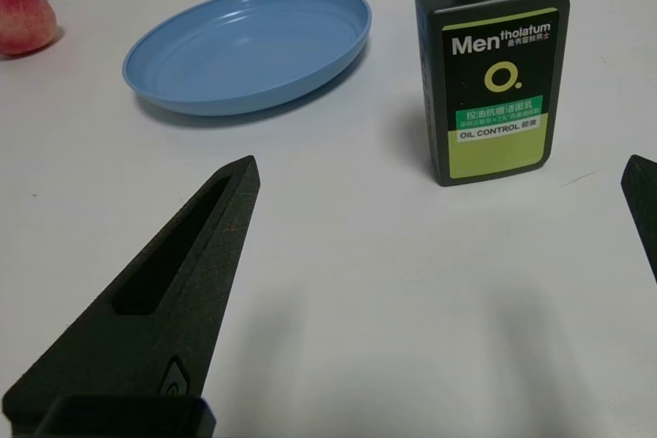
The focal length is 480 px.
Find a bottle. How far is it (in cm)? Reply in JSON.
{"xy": [493, 11], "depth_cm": 19.8}
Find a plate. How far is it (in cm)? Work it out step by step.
Location: (252, 47)
Edges: (129, 85), (371, 16)
Size in the image = √((371 - 129)² + (85 - 16)²) = 252 px
Actual size ≈ 19.6 cm
Distance from the camera = focal length · actual size / size in the image = 480 · 19.6 / 252 = 37.3 cm
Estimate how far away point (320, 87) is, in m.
0.361
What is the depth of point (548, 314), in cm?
20.3
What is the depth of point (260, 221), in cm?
26.5
